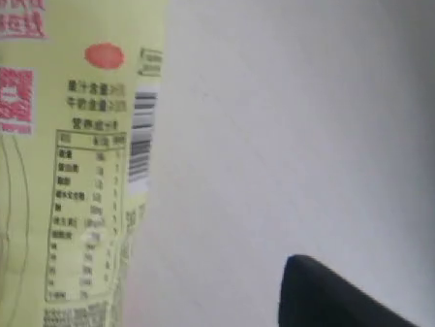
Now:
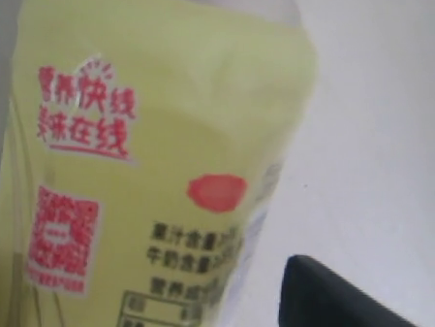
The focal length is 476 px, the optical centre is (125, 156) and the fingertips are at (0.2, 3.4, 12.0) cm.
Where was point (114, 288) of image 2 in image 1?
[50, 127]
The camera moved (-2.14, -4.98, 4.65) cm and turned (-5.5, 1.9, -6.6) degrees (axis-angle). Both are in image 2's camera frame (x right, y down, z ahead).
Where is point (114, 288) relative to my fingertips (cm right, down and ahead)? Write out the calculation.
In image 1: (50, 127)
Lens distortion: small
With the camera's turn undone = (50, 127) rotated by (5.5, -1.9, 6.6) degrees = (39, 71)
Parallax in y = 71 - 288 = -217 px
Pixels from centre = 71 - 156 = -85 px
Depth = (focal length * move down - pixels from centre * move ahead) / parallax = (476 * (-4.98) - (-85) * 4.65) / (-217) = (-2370.48 - (-395.25)) / (-217) = -1975.23 / (-217) = 9.1 cm
Right of the camera = (x - centre x) * depth / focal length = (114 - 125) * 9.1 / 476 = -0.2 cm
Down from the camera = (y - centre y) * depth / focal length = (288 - 156) * 9.1 / 476 = 2.5 cm
Offset = (right, down, depth) - fingertips = (-0.2, 2.5, 9.1) - (0.2, 3.4, 12.0) = (-0.4, -0.9, -2.9) cm
Between the fingers? no
